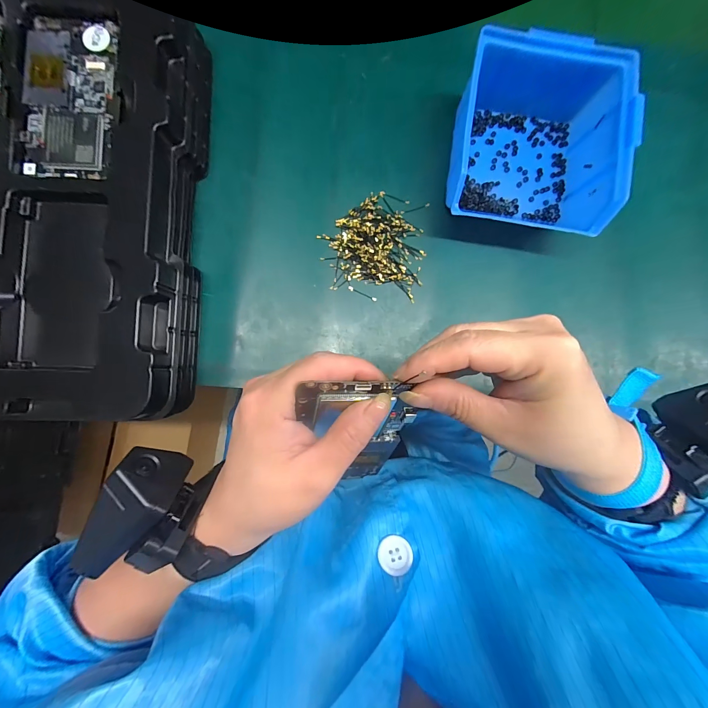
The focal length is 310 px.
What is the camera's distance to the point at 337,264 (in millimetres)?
282

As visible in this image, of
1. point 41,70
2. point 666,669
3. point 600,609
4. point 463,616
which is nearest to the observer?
point 666,669

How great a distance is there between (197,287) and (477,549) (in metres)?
0.286

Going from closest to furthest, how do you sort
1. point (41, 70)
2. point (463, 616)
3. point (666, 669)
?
point (666, 669)
point (463, 616)
point (41, 70)

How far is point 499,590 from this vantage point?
15.8 centimetres

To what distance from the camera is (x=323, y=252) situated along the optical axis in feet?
0.929

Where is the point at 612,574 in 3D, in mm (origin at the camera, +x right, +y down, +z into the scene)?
(129, 110, 157)

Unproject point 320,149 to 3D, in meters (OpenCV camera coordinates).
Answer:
(-0.031, -0.188, 0.288)

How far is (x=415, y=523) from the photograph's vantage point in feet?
0.647

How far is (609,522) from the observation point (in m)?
0.185

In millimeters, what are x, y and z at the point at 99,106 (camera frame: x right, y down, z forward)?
(-196, -191, 241)

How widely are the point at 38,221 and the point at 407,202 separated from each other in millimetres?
300

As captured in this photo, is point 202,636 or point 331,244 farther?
point 331,244

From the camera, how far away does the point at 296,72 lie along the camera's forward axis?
289mm

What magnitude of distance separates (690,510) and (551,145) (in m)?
0.307

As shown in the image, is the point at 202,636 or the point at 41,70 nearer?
the point at 202,636

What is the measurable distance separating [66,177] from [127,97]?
0.253 ft

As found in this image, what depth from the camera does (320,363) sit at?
151 mm

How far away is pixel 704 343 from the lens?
0.290 metres

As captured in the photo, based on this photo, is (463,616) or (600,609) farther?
(463,616)

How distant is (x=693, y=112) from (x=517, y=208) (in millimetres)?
225

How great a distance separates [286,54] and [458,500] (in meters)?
0.403

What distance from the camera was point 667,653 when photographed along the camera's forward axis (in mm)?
125
